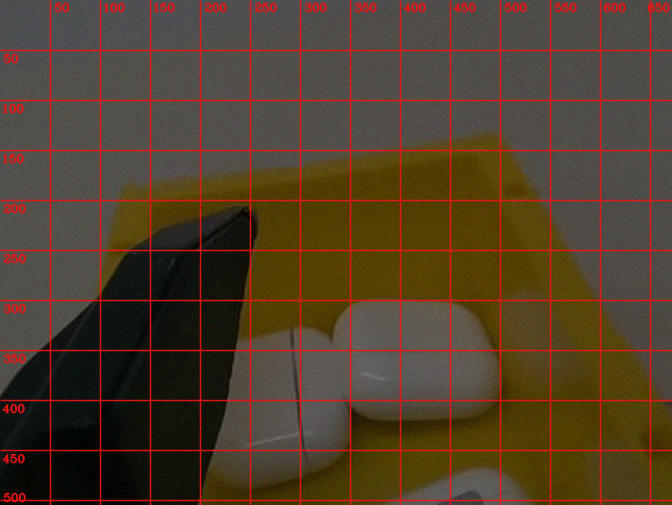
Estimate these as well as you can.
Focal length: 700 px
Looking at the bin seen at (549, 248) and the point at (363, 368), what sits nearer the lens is the bin seen at (549, 248).
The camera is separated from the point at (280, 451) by 0.199m.
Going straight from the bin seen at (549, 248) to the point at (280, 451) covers 0.092m.
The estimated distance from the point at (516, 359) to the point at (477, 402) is 0.018m.
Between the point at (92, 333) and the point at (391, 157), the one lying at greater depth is the point at (391, 157).
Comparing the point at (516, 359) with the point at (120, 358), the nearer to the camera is the point at (120, 358).
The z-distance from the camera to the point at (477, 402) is 0.206m.
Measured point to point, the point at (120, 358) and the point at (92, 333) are 0.006m apart.
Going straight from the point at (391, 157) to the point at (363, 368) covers 0.065m.
